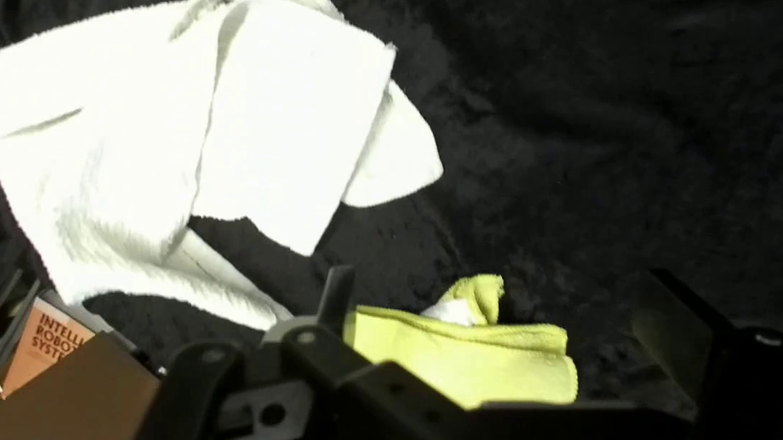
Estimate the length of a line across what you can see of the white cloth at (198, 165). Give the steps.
Physical span ≈ 25.5 cm
Opposite edges: (18, 223), (407, 100)
Span in pixels = √((407 - 18)² + (223 - 100)²) = 408 px
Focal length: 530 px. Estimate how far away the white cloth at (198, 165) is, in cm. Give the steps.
Distance = focal length · physical span / span in pixels = 530 · 25.5 / 408 = 33.1 cm
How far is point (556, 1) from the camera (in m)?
0.284
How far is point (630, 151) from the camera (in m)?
0.298
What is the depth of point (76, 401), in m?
0.739
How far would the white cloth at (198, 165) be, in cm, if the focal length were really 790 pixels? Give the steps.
Distance = focal length · physical span / span in pixels = 790 · 25.5 / 408 = 49.4 cm
